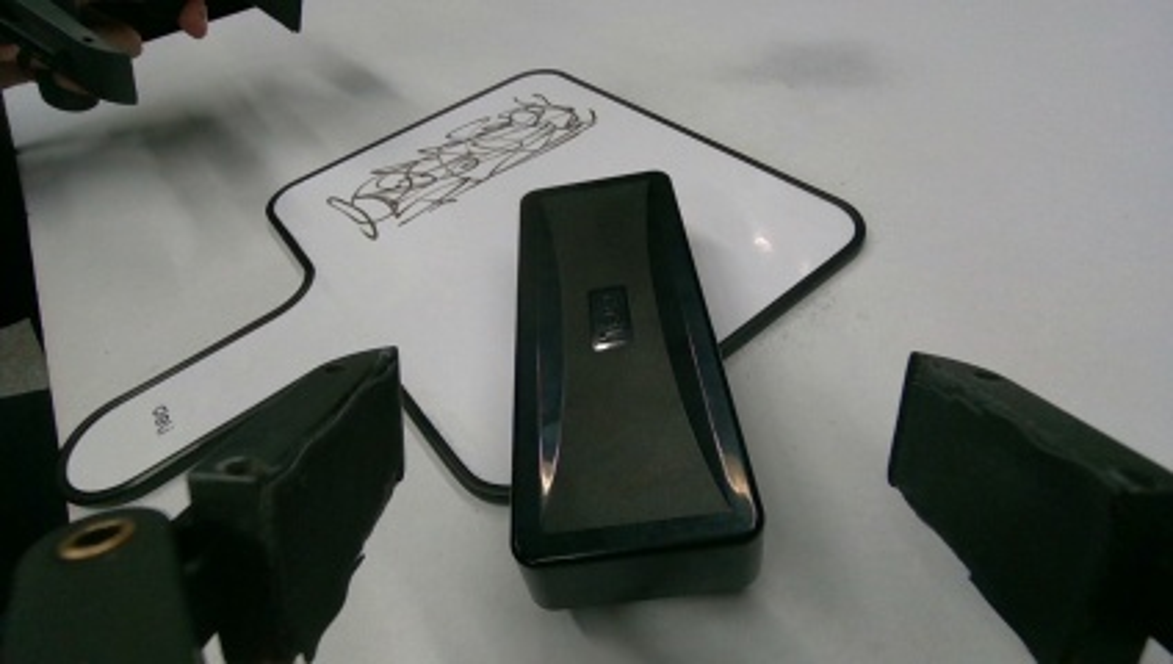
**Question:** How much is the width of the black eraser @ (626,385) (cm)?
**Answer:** 4.8 centimetres

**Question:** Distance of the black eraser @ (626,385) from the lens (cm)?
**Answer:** 13.8 centimetres

